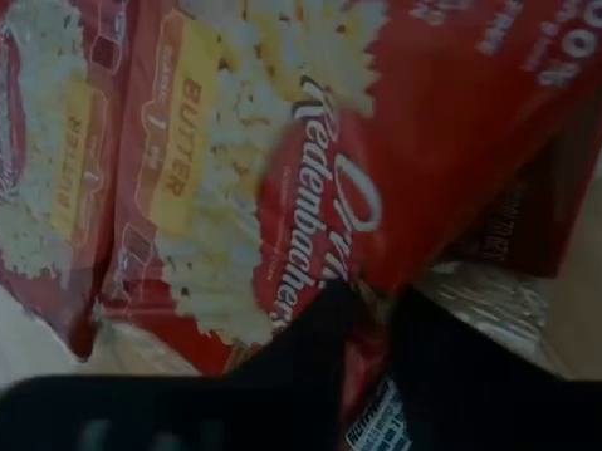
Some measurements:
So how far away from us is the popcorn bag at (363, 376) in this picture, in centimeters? Around 9.8 cm.
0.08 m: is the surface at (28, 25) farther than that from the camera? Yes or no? Yes.
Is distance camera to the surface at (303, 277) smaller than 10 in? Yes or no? Yes.
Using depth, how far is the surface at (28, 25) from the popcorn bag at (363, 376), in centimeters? 16.2 cm
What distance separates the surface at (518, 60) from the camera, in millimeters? Somewhere near 67 mm.
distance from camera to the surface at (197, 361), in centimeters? Depth: 14.2 cm.
